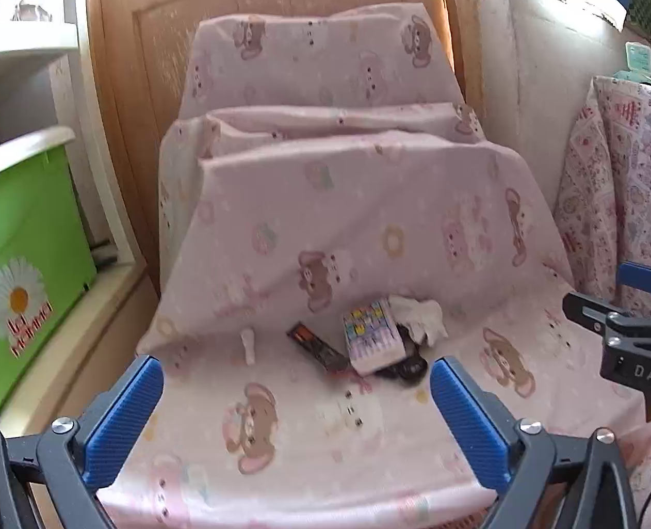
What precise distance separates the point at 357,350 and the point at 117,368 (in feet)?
1.255

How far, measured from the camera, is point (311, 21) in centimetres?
37.7

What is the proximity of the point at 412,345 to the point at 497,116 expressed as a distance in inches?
16.85

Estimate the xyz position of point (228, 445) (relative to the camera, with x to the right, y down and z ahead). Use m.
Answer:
(-0.082, 0.160, 0.237)

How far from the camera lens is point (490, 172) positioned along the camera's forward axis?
0.307 m

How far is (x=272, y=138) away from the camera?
0.358 metres

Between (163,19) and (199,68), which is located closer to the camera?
(199,68)

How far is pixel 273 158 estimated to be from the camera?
0.294 m

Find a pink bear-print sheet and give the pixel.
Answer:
(350,210)

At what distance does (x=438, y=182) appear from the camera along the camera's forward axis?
1.002ft

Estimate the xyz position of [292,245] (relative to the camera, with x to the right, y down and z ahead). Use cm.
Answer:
(-3.2, -1.8, 30.8)

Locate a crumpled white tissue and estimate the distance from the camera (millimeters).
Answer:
(419,318), 330 millimeters

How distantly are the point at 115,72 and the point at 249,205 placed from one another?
527 millimetres

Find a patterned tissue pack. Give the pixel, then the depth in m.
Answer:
(373, 336), 0.299 m

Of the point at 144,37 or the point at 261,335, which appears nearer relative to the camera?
the point at 261,335

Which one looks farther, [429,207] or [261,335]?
[261,335]

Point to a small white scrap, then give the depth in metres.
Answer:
(249, 347), 0.337 metres

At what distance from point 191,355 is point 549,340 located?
422 mm

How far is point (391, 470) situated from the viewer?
20.9 cm

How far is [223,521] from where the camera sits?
0.174 m

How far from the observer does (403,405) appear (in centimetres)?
26.4
